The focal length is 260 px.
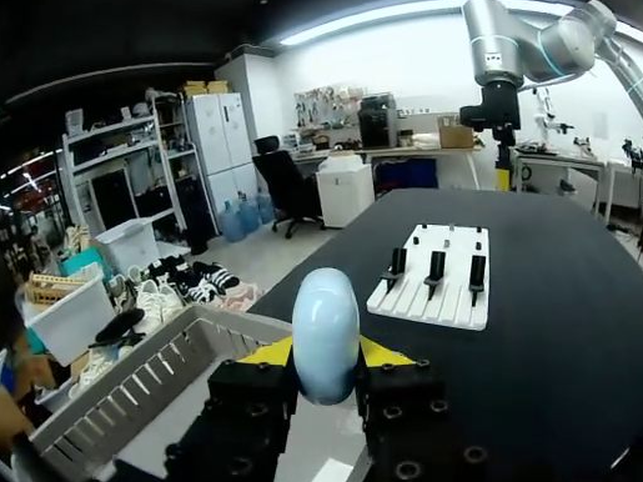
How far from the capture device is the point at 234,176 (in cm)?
337.4

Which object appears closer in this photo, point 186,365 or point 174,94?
point 186,365

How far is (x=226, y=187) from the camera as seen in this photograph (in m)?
3.279

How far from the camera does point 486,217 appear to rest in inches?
21.68

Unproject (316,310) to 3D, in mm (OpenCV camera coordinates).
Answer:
(-2, 24, 89)

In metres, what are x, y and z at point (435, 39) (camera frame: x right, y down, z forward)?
(1.338, -2.428, 2.252)

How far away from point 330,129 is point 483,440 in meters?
3.792

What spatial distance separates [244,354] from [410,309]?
20.6 centimetres

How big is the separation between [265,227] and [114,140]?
2.256 metres

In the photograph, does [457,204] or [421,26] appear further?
[421,26]

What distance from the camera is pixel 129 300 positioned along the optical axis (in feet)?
2.763

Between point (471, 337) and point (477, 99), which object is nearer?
point (471, 337)

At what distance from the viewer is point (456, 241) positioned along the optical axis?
452mm

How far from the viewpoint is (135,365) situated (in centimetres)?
19.8

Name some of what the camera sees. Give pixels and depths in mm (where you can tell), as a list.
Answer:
- grey slatted box (135, 395): 187 mm
- closed light-blue earbud case (325, 330)

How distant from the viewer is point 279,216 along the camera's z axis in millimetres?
3309

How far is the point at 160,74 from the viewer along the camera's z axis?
261.5 cm

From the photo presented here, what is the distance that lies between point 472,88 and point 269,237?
2961 millimetres
